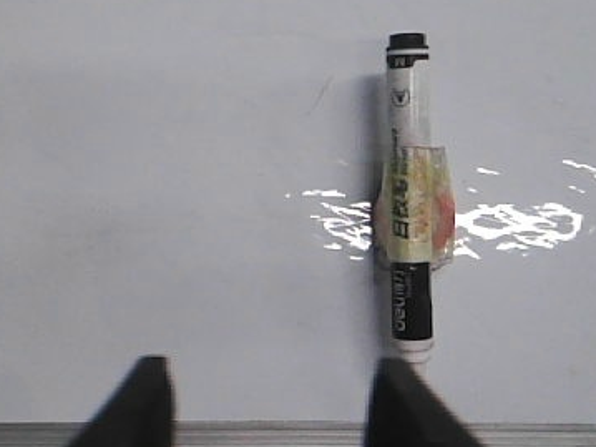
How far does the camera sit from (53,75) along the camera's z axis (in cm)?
30.5

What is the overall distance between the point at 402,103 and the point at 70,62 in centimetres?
12.6

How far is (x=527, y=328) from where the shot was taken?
1.050 ft

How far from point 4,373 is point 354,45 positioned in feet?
0.597

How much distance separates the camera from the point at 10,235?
30.9 centimetres

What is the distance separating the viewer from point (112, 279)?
31.1 cm

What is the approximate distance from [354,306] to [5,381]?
13.5 centimetres

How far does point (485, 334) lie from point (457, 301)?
0.055ft

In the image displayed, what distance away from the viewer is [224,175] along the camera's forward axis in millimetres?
311

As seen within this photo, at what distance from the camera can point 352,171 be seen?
313mm

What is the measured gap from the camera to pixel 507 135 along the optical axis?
314 mm

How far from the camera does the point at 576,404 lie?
1.062 feet

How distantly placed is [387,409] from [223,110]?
21.7cm

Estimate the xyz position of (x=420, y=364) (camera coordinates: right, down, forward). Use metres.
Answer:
(0.045, 0.051, 0.304)

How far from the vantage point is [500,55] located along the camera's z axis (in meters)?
0.312

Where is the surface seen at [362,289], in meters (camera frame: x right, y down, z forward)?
(0.025, 0.025, 0.316)

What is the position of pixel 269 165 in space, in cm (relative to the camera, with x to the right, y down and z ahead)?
(-1.1, -2.2, 31.1)

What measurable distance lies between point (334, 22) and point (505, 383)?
15.3cm
